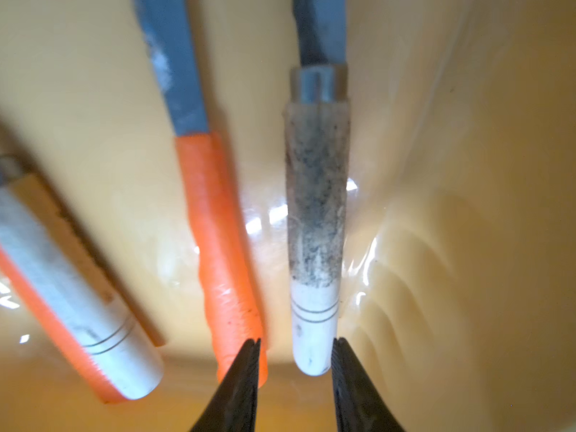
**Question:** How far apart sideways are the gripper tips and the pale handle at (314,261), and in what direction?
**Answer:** right 0.008 m

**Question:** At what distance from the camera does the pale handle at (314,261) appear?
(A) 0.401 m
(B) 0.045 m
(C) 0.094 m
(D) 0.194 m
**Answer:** C

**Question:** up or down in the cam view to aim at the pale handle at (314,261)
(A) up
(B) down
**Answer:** A

